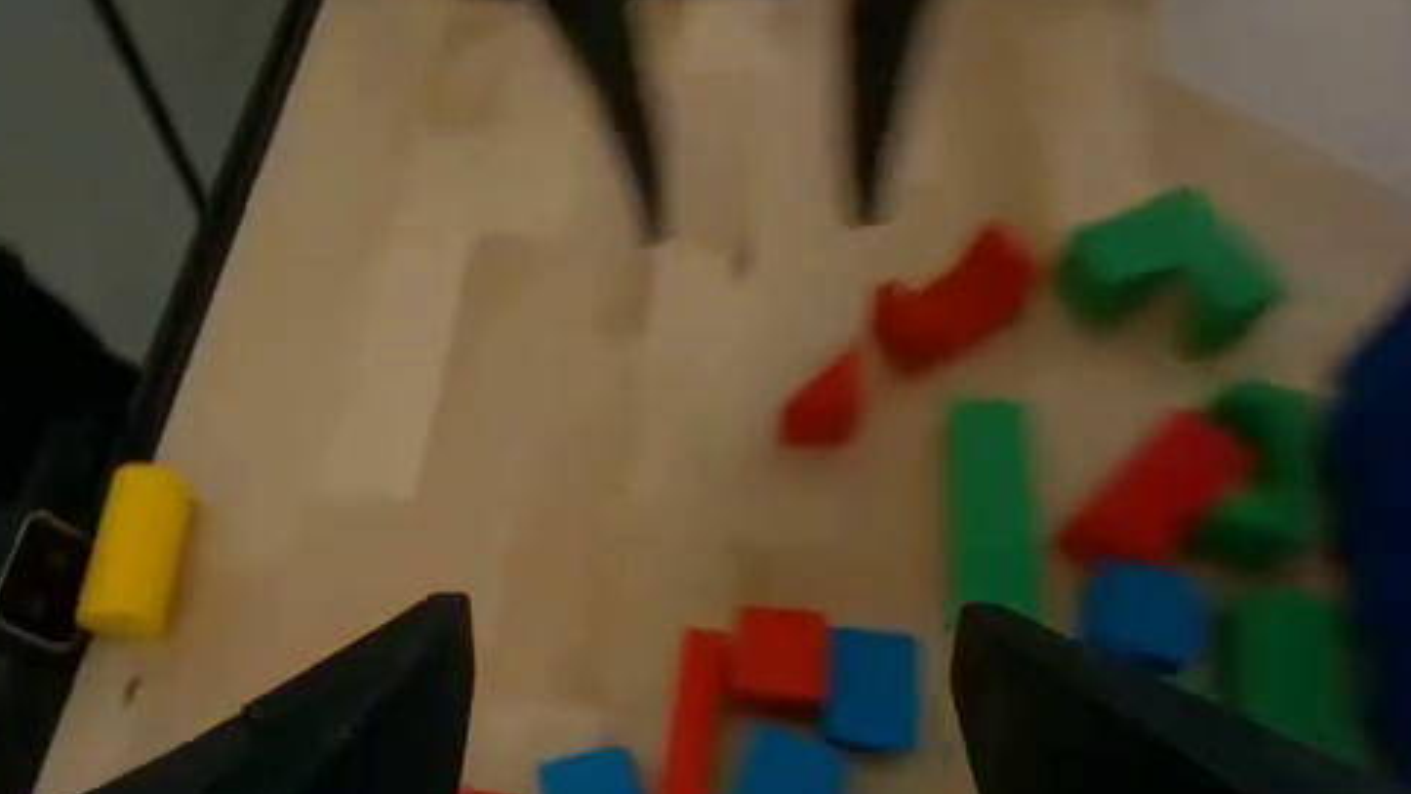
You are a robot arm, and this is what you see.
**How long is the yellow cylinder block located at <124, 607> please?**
approx. 65mm

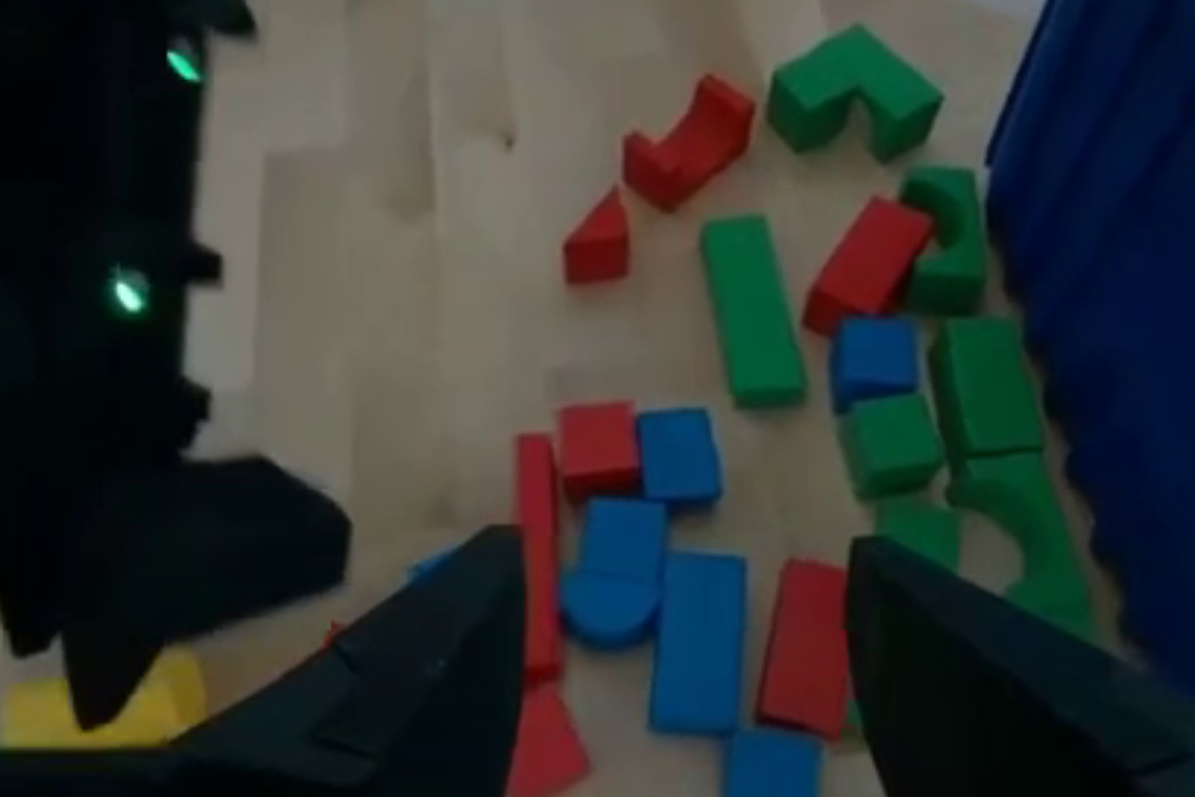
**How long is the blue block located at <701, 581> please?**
approx. 62mm

